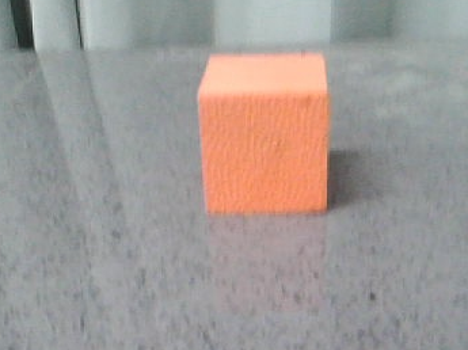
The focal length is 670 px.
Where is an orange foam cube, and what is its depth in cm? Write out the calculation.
Position in the image: (263, 102)
Edges: (201, 132), (327, 132)
Size in the image = 327 - 201 = 126 px
Real size ≈ 5.8 cm
Distance = focal length · real size / size in the image = 670 · 5.8 / 126 = 30.8 cm
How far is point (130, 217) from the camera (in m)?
0.331
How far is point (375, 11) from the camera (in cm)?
61.2
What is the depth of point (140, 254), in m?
0.300
